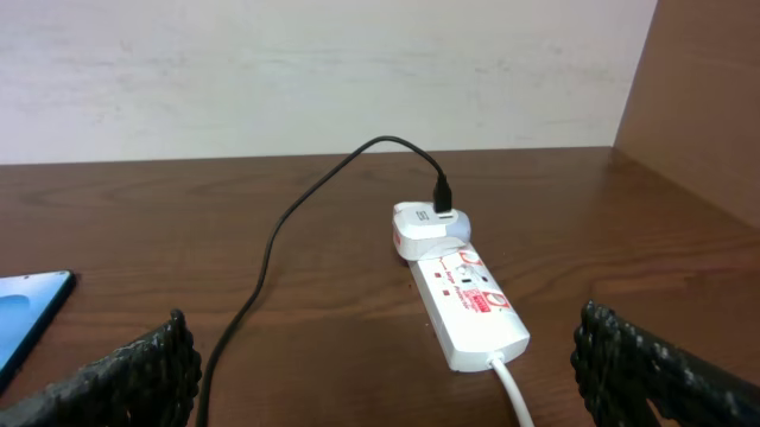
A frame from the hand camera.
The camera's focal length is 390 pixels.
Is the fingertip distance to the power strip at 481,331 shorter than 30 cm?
yep
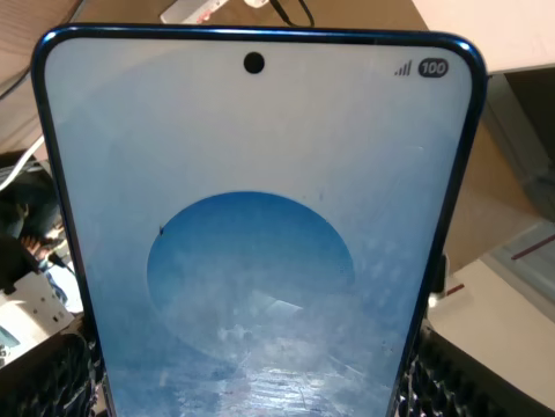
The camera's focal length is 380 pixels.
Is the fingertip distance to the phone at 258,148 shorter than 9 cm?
yep
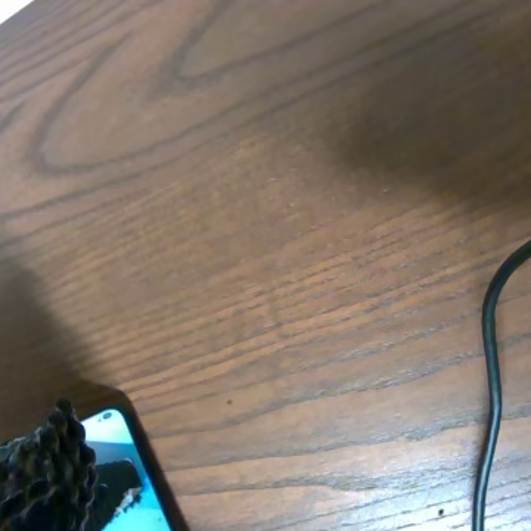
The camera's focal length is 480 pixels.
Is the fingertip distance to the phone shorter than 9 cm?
nope
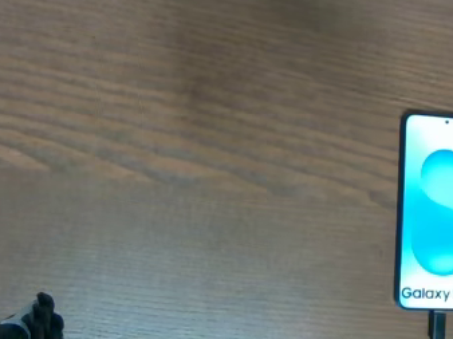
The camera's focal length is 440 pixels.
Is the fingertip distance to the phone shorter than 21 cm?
nope
